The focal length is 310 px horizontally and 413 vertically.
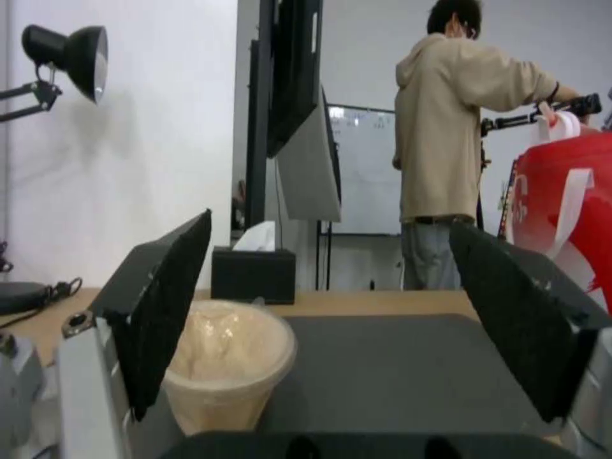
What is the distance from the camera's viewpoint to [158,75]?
2.672 feet

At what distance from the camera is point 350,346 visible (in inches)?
20.38

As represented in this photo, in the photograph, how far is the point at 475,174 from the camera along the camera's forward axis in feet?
4.376

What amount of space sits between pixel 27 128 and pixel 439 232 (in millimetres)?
1446

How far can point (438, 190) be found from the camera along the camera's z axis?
1.342 metres

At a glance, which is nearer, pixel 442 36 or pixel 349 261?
pixel 442 36

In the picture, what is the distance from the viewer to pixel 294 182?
2.038 meters

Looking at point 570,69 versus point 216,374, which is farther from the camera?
point 570,69

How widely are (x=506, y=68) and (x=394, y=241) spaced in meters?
2.002

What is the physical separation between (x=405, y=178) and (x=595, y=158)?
1076mm

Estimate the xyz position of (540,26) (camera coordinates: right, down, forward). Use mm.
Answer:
(2683, -1722, 3430)

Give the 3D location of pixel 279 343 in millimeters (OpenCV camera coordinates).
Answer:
(-27, 96, 345)

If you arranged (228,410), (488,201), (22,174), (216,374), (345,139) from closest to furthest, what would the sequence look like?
(228,410)
(216,374)
(22,174)
(345,139)
(488,201)

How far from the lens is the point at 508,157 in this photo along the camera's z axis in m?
3.329

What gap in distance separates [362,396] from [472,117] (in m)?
1.267

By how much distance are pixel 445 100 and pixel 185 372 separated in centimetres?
136.7

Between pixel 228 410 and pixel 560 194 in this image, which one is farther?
pixel 560 194

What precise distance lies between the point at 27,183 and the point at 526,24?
4.446 m

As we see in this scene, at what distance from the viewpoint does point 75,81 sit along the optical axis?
63.0cm

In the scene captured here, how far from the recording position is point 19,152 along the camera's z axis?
29.61 inches

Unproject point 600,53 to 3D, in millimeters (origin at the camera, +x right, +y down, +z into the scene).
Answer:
(3503, -1556, 3581)

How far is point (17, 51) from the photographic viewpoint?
0.743 meters

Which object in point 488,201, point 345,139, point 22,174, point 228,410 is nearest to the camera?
point 228,410
